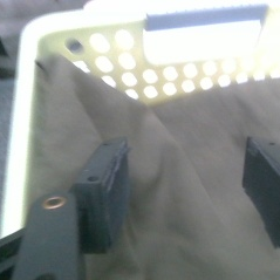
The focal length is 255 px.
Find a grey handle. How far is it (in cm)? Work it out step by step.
Position in the image: (206, 18)
Edges: (146, 23), (266, 11)
Apparent size = √((266 − 146)² + (23 − 11)²) = 121 px
True size ≈ 7.7 cm
Depth = focal length × true size / apparent size = 255 × 7.7 / 121 = 16.2 cm
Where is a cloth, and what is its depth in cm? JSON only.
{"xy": [194, 176], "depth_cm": 15.5}
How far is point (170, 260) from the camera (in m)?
0.138
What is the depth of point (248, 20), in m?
0.163
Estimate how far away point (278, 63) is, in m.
0.198
